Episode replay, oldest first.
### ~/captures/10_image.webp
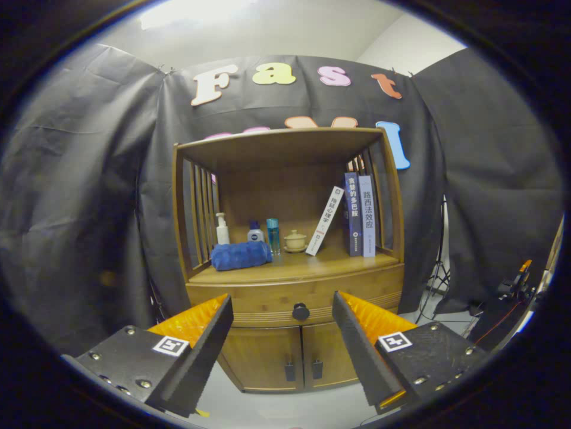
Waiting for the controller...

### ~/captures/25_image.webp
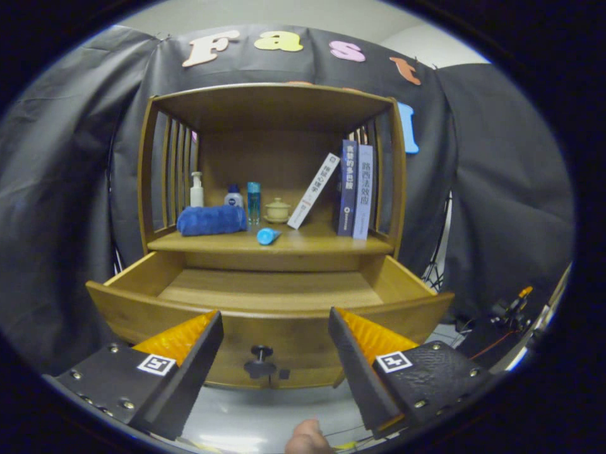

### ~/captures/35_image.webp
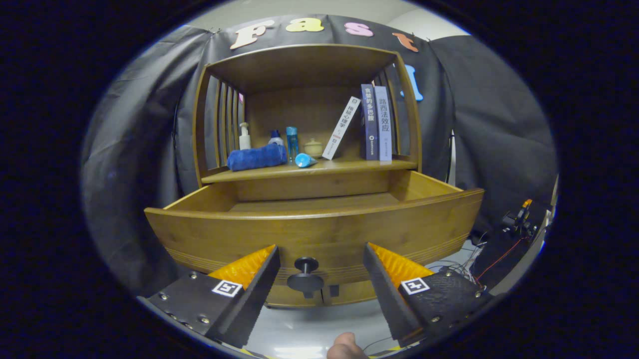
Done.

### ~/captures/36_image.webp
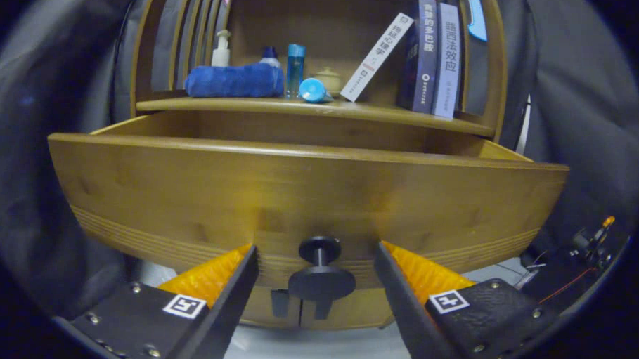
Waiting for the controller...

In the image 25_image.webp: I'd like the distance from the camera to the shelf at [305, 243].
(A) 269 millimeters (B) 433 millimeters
(B)
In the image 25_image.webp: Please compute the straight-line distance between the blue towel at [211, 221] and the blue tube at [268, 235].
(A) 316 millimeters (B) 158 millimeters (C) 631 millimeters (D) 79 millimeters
(B)
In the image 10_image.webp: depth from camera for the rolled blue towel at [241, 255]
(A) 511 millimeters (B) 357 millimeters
(A)
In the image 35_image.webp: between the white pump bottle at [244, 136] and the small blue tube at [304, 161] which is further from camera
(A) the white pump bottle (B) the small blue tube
(A)
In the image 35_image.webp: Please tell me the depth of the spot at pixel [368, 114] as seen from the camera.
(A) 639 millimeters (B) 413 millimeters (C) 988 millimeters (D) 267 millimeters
(B)
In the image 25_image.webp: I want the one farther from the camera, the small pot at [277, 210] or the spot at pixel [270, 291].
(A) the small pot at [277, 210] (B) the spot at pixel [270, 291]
(A)
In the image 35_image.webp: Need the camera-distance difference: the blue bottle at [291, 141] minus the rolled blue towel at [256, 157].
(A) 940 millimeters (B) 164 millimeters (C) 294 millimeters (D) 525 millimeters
(B)
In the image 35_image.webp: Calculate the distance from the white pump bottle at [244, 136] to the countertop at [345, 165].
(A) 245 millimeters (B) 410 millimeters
(B)
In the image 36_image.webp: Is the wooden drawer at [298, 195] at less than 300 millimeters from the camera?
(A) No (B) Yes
(B)
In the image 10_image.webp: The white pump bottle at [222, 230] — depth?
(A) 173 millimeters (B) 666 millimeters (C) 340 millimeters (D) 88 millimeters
(B)
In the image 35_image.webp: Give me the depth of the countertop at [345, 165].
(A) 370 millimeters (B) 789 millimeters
(A)
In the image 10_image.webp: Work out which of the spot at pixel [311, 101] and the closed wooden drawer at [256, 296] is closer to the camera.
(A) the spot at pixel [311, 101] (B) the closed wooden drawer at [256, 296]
(B)
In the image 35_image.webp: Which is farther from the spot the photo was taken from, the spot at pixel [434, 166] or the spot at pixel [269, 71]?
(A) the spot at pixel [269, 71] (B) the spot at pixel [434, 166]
(B)
